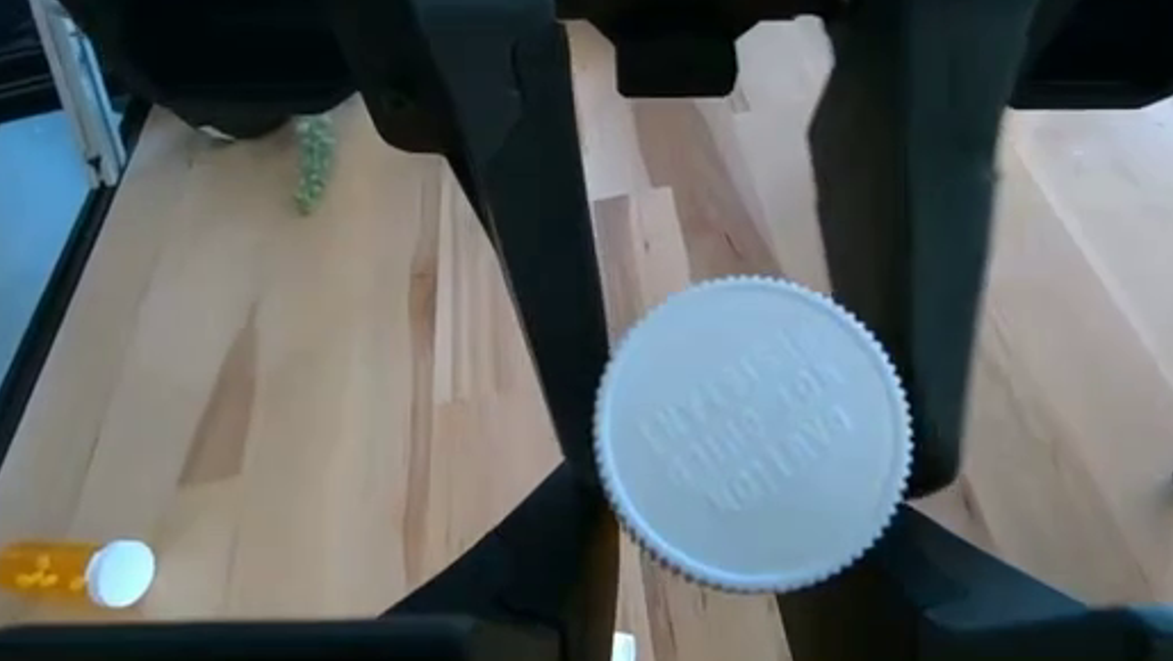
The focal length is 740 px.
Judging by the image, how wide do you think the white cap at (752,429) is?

0.029m

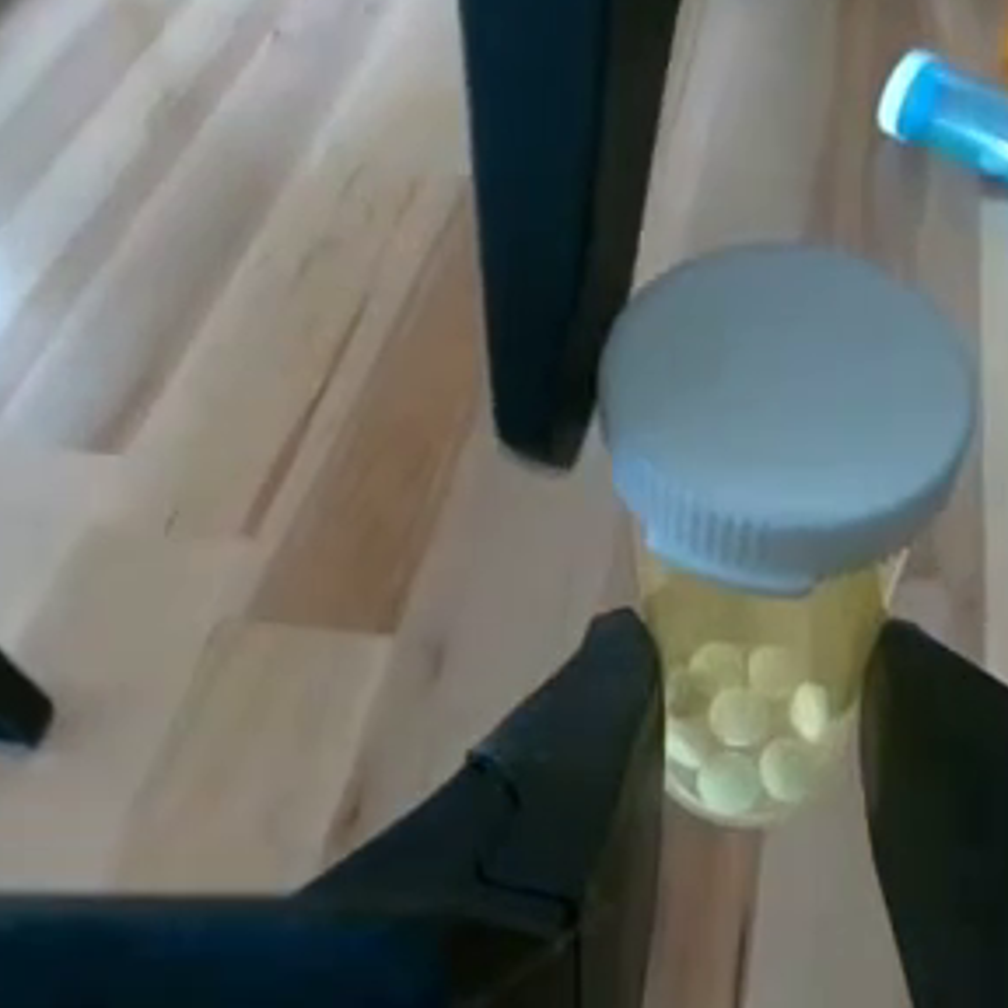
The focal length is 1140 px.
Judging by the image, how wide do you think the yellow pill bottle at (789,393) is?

0.023m

